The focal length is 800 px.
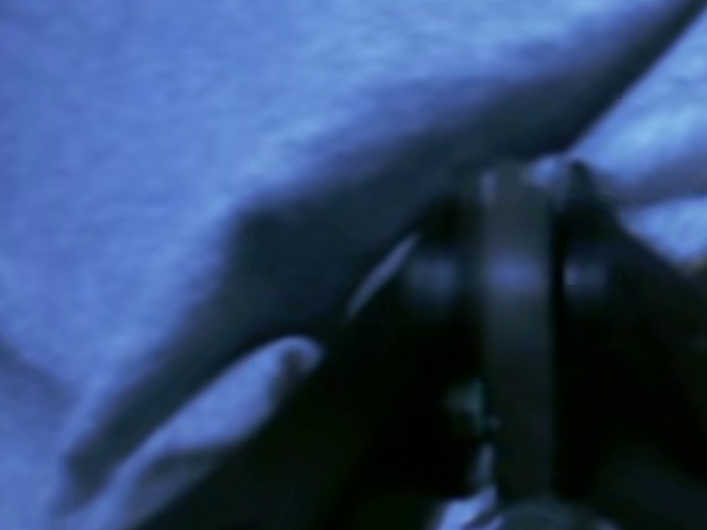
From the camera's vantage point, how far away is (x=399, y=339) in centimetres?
8.8

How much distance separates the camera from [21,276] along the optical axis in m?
0.224

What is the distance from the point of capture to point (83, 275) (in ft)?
0.700

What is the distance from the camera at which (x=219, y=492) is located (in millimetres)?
68

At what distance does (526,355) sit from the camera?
9.2 centimetres

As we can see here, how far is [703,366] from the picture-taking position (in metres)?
0.074
